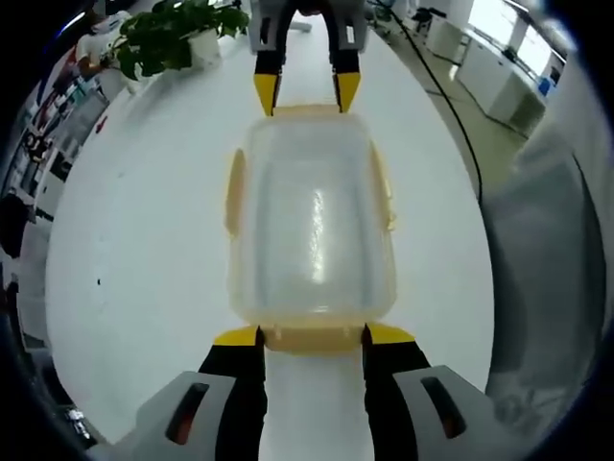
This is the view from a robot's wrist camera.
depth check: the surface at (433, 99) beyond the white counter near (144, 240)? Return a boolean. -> true
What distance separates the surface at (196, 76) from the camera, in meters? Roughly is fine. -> 0.35 m or so.
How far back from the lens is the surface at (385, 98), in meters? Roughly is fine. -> Depth: 0.28 m.
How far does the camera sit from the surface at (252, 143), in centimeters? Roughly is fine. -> 24 cm or so.
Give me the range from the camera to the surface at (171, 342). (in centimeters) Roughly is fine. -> About 17 cm from the camera.
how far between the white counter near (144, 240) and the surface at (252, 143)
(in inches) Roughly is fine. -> They're about 8 in apart.
